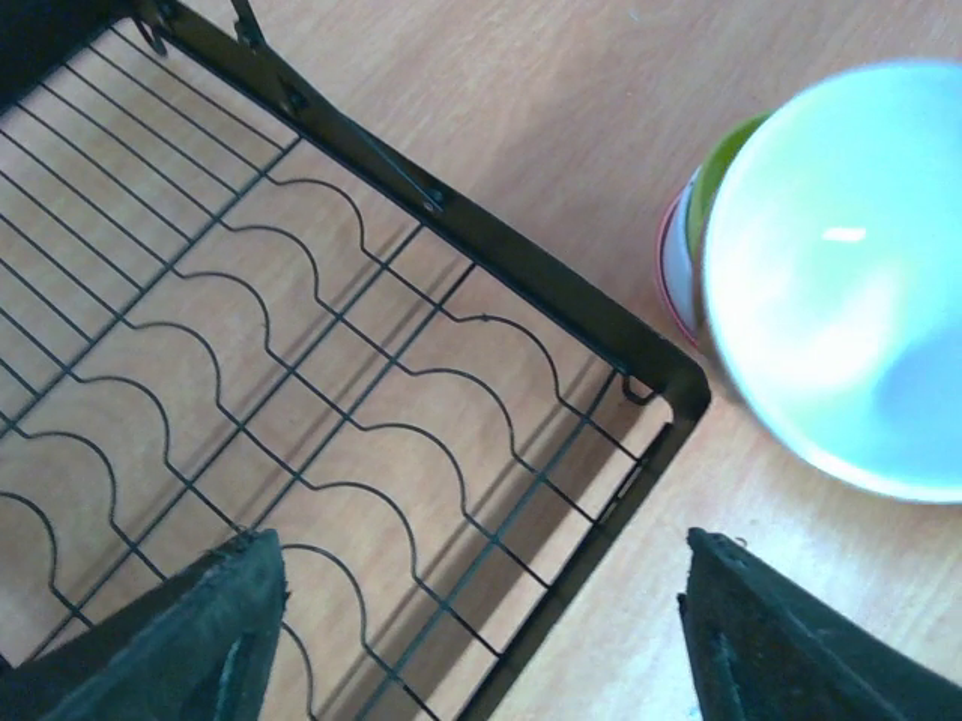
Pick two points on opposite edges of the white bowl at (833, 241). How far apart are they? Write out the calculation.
True size ≈ 10.5 cm
Opposite edges: (832, 77), (832, 473)
Apparent size = 473 - 77 = 396 px
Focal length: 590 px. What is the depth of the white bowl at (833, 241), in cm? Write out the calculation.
Depth = focal length × true size / apparent size = 590 × 10.5 / 396 = 15.6 cm
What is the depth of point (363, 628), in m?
0.276
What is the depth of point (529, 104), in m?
0.358
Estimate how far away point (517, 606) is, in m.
0.279
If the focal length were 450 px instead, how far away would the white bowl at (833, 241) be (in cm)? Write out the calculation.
Depth = focal length × true size / apparent size = 450 × 10.5 / 396 = 11.9 cm
